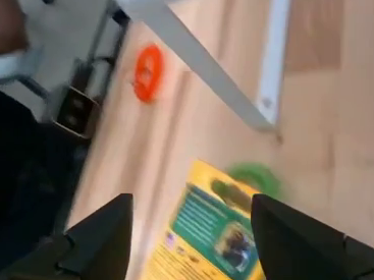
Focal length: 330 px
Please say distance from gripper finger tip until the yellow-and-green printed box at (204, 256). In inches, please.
About 3.7 inches from the yellow-and-green printed box at (204, 256).
